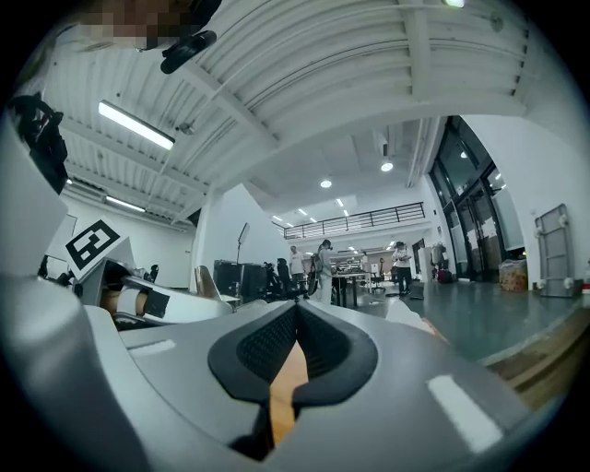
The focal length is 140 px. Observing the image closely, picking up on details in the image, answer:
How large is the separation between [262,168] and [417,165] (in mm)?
5649

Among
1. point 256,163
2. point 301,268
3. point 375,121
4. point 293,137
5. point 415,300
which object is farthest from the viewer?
point 301,268

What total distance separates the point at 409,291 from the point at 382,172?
4.803 meters

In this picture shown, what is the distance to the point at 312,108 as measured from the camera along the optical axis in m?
1.253

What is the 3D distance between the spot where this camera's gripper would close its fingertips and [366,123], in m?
1.795

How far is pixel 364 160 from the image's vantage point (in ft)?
15.290

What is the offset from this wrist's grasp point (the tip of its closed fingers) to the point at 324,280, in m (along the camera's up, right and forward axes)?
(-0.872, 0.525, 2.503)

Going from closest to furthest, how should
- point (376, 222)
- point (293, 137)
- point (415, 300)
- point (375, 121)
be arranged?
1. point (375, 121)
2. point (293, 137)
3. point (415, 300)
4. point (376, 222)

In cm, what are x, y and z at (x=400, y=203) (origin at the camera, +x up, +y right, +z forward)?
(135.6, 462.0, 533.6)

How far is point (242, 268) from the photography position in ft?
10.647

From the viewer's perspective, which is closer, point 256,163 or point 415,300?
point 256,163

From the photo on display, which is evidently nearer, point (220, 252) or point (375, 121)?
point (375, 121)

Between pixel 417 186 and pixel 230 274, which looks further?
pixel 417 186

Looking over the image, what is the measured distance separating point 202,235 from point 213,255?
15.89 inches

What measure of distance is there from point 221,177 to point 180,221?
333.1 centimetres

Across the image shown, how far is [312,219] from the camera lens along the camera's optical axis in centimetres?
716.8

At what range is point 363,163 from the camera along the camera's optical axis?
4.794 m

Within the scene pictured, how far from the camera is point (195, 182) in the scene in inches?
93.07

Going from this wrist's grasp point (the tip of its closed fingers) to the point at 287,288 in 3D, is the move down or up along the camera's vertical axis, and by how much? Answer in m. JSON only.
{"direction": "down", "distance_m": 1.080}

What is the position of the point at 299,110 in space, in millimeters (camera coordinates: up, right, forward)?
(1414, 18, 1283)

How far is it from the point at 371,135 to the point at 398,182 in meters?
3.020

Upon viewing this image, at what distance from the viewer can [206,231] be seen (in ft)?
7.067

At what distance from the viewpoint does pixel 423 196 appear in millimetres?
4535

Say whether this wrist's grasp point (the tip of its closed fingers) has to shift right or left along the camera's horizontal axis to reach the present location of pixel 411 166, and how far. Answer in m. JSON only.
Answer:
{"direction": "right", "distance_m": 4.391}

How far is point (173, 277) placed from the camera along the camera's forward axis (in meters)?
3.733

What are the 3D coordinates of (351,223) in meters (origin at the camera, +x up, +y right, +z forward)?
(0.463, 2.529, 6.235)

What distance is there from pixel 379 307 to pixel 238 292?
275.1 centimetres
